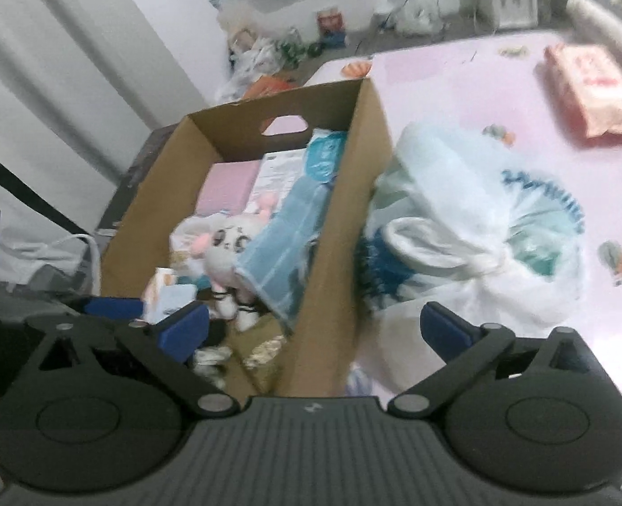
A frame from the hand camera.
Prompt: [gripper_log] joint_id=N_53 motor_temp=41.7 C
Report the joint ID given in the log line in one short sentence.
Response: The joint ID is N_53.

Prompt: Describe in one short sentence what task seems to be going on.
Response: The robot seems to be picking items out of or placing them into an open cardboard box.

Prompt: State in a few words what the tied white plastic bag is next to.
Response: The open cardboard box

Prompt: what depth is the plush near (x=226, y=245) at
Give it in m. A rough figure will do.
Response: 0.34

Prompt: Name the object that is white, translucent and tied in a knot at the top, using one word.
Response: Bag

